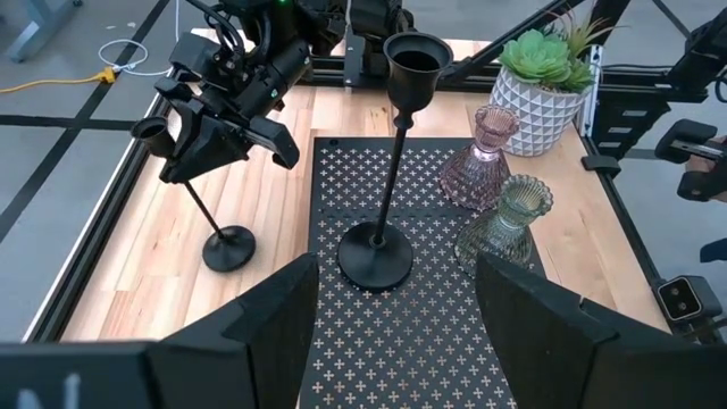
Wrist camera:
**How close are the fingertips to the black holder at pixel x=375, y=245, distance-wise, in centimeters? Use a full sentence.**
The Euclidean distance from the gripper fingertips to the black holder at pixel x=375, y=245 is 22.0 centimeters.

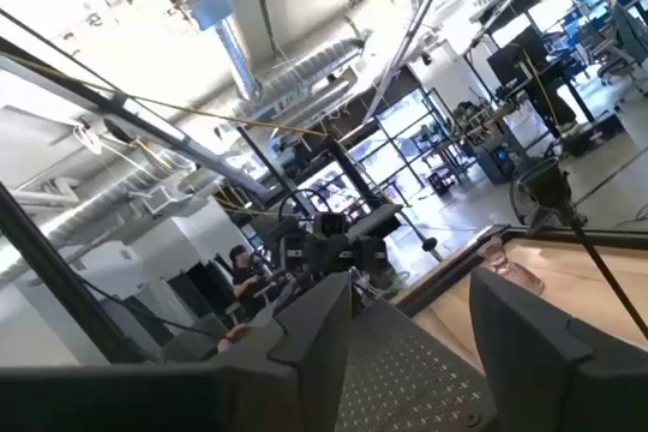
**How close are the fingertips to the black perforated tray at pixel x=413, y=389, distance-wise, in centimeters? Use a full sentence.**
The Euclidean distance from the gripper fingertips to the black perforated tray at pixel x=413, y=389 is 18.5 centimeters.

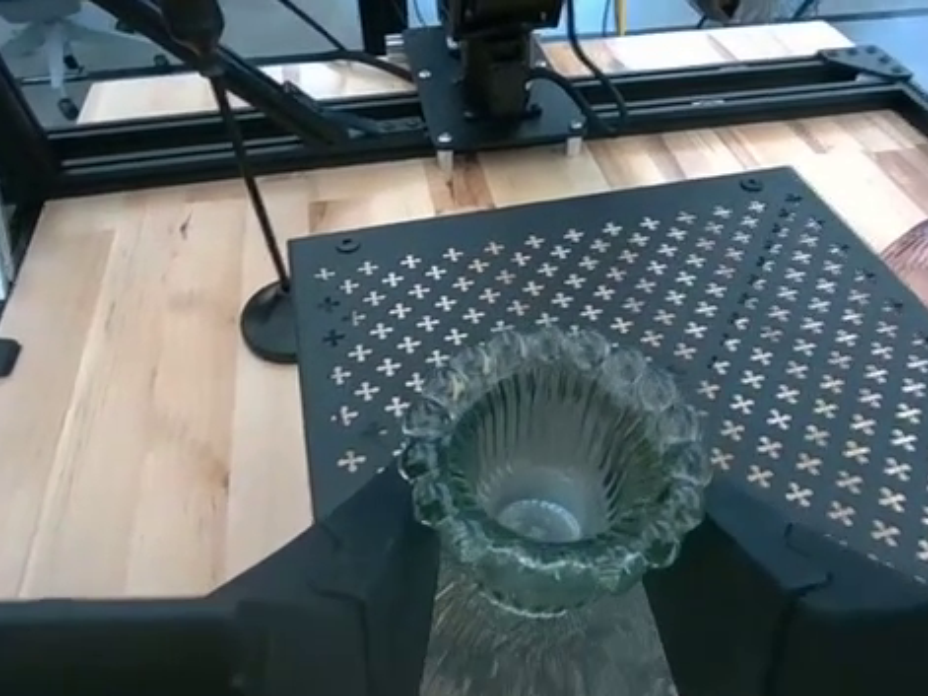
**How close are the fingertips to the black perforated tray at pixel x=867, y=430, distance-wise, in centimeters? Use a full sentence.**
The Euclidean distance from the gripper fingertips to the black perforated tray at pixel x=867, y=430 is 13.5 centimeters.

